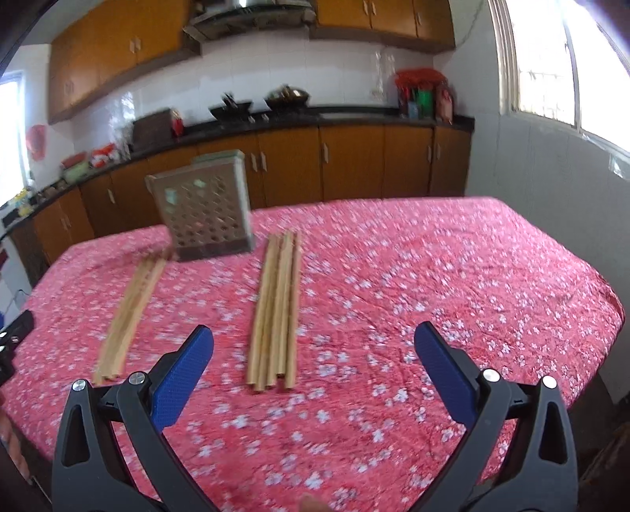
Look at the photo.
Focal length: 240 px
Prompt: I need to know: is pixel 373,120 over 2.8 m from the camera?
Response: no

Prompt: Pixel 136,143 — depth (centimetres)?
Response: 148.9 cm

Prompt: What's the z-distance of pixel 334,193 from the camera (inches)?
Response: 59.9 in

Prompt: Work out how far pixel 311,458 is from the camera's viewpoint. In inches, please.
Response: 5.0 in

